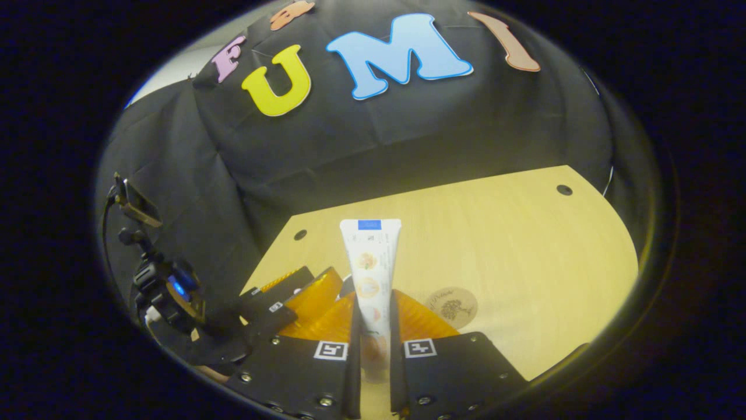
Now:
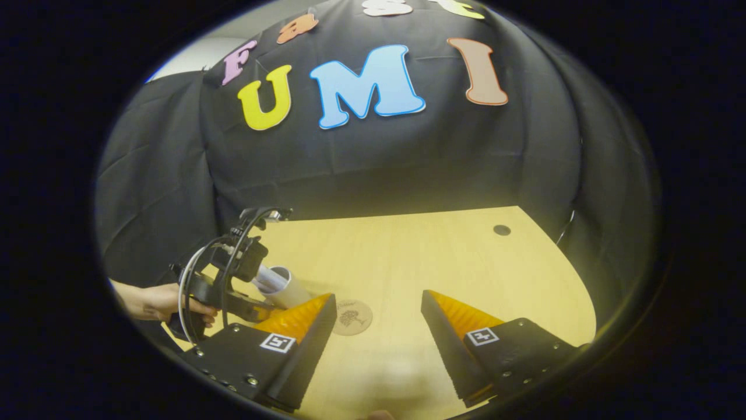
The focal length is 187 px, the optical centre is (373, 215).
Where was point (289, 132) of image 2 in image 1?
[316, 110]
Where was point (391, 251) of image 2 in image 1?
[470, 225]
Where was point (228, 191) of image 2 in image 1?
[256, 188]
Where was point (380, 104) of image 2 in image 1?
[422, 68]
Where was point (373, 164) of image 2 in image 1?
[426, 132]
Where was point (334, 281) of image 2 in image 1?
[417, 269]
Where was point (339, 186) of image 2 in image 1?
[389, 161]
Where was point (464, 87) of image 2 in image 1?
[502, 53]
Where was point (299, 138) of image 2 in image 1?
[330, 114]
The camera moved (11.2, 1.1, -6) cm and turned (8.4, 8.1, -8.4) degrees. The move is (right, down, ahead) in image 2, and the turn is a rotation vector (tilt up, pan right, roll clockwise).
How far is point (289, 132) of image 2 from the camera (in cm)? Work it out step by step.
Same point in image 1: (316, 110)
Lens distortion: too large to triangulate
Depth: about 58.9 cm
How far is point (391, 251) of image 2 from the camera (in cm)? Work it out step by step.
Same point in image 1: (470, 225)
Lens distortion: too large to triangulate
Depth: about 46.7 cm
